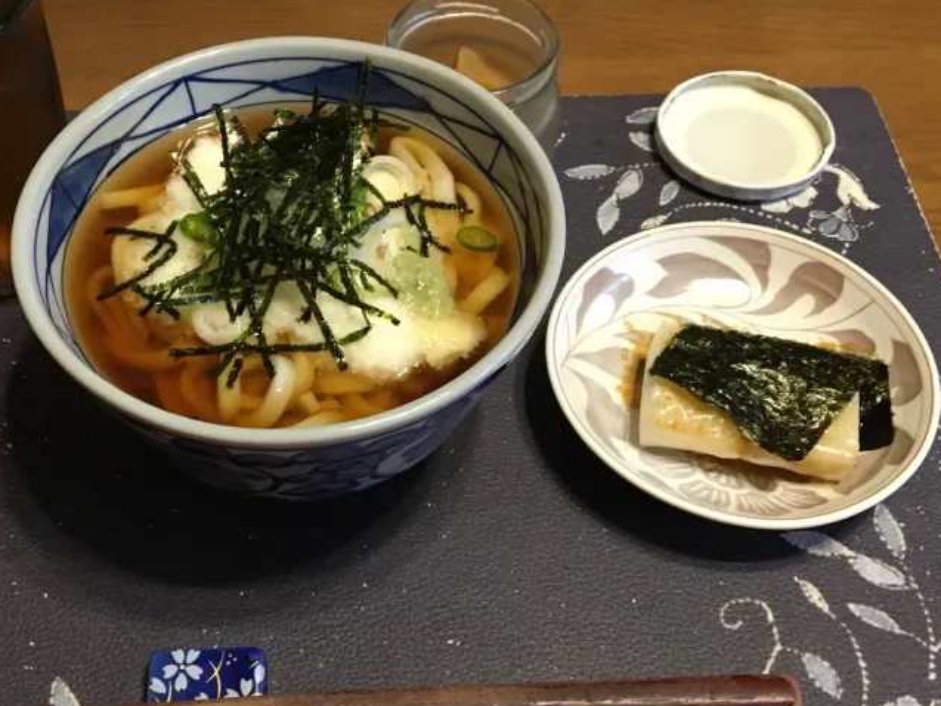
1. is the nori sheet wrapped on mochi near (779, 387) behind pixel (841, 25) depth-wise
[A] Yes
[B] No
[B]
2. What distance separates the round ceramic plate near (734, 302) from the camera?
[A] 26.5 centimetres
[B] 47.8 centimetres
[B]
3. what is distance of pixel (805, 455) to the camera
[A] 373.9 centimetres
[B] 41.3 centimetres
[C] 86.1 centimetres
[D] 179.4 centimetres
[B]
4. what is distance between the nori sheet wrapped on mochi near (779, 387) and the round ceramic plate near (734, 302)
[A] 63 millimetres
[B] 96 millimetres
[A]
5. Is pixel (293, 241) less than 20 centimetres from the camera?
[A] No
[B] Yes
[A]
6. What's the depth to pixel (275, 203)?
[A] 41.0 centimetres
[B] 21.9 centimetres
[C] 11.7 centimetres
[A]
